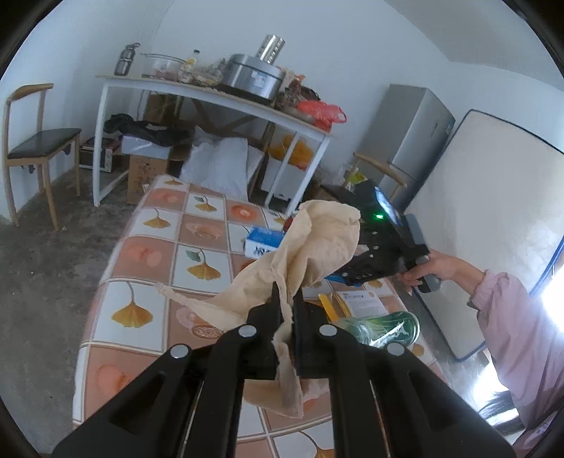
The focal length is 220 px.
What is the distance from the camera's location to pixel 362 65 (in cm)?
162.2

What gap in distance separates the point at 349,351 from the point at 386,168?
1555 millimetres

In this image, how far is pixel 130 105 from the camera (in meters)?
1.21

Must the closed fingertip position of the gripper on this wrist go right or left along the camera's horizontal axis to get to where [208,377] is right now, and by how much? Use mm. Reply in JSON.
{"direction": "left", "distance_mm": 22}

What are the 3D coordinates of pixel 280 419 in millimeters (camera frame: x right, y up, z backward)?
(-1, -201, -178)

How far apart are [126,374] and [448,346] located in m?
1.83

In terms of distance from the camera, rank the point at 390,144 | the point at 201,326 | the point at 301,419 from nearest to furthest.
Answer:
the point at 301,419
the point at 201,326
the point at 390,144

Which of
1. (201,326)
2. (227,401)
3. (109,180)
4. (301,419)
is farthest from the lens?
(109,180)

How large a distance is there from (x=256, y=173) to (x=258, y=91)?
84.7 cm

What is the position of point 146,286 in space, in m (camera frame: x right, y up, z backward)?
(-0.179, -0.065, -0.243)

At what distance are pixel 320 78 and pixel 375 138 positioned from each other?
0.85m

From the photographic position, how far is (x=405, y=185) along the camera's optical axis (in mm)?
1245

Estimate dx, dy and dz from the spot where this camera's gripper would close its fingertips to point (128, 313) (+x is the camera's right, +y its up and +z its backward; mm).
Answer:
(-183, -55, -69)

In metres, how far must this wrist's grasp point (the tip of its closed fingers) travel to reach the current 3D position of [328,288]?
0.29

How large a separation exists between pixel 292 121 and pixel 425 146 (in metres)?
1.62

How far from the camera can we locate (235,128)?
63.96 inches

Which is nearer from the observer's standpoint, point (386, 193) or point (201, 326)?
point (201, 326)

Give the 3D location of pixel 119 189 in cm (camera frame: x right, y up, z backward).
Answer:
(-105.6, 31.6, -109.7)

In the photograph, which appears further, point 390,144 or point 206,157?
point 390,144

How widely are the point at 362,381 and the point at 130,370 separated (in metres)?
0.22

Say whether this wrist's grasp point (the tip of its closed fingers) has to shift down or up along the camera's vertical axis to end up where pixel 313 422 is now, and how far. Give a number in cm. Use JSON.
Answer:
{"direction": "down", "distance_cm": 18.1}

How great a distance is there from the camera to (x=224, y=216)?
18.43 inches

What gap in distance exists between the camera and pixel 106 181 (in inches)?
42.08

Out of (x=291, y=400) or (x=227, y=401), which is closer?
(x=227, y=401)

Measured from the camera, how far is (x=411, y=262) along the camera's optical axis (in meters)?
0.24

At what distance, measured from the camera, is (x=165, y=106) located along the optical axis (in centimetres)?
122.2

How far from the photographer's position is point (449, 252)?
4.441ft
